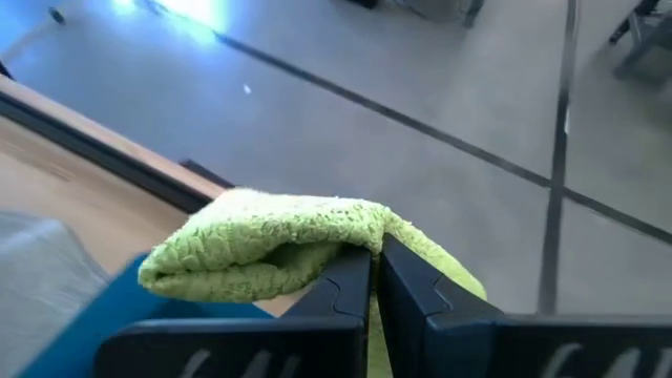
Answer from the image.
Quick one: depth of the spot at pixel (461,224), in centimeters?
151.8
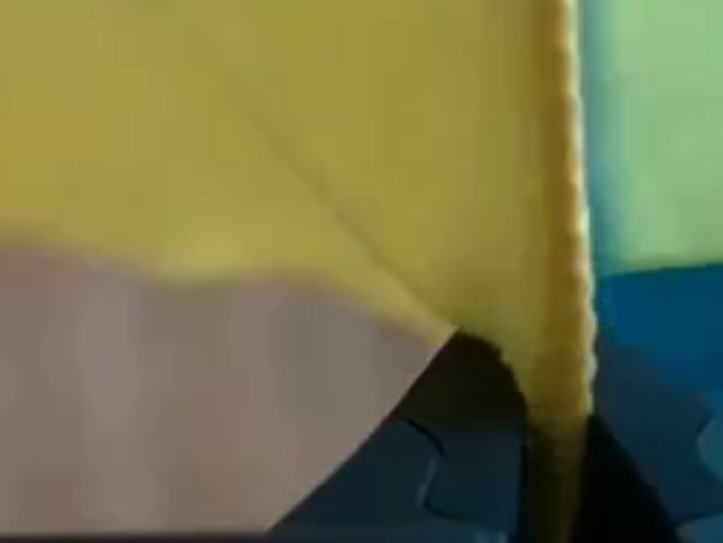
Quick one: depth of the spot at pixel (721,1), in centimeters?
35.7
